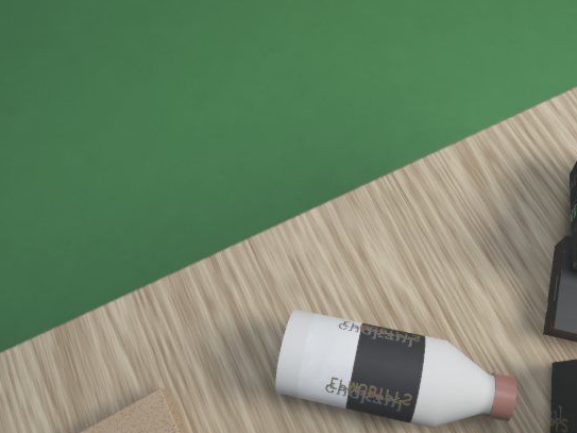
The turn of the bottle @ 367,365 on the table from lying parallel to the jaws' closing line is 14°.
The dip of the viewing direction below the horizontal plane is 67°.
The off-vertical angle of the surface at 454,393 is 58°.
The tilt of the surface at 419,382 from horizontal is 11°.
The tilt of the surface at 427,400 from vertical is 60°.
